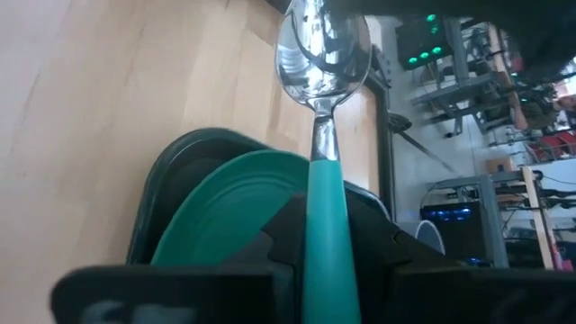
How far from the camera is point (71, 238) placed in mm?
171

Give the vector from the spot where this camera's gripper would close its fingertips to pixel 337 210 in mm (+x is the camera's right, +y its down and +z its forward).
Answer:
(4, -4, -23)

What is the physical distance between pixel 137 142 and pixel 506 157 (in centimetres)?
418.6

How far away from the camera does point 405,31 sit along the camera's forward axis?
3226mm

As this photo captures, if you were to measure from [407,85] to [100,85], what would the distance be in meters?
3.34

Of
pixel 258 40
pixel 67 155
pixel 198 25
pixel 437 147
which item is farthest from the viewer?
pixel 437 147

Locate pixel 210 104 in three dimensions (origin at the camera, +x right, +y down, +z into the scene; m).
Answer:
(-0.069, -0.051, 0.260)

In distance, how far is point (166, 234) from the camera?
0.562 feet

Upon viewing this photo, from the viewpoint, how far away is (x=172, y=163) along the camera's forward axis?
20.3cm

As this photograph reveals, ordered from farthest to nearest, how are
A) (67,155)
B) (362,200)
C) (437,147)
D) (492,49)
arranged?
(437,147) → (492,49) → (362,200) → (67,155)

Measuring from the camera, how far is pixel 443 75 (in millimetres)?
3167

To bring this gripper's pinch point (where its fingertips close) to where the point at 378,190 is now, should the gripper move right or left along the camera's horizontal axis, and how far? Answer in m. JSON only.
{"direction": "right", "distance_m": 0.132}

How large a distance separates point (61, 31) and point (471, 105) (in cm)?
376.2

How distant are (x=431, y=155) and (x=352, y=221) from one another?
3.60 meters

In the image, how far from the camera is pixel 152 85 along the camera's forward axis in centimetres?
22.5

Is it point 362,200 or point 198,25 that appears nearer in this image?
point 198,25

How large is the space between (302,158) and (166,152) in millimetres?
122

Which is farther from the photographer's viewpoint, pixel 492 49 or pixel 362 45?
pixel 492 49

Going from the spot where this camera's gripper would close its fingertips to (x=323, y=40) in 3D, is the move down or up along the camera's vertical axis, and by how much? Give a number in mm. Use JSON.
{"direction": "up", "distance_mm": 74}

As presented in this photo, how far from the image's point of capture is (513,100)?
9.830 feet

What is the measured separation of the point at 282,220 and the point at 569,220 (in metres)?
3.32

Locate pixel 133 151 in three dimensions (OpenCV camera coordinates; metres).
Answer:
(-0.109, -0.007, 0.205)

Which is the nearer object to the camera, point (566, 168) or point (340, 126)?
point (340, 126)

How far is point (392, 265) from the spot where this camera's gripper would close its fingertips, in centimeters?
5.2

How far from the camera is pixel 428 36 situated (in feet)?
10.06

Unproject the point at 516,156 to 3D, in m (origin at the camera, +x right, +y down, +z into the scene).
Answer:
(2.640, -0.063, 3.331)

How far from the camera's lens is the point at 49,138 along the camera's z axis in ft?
0.56
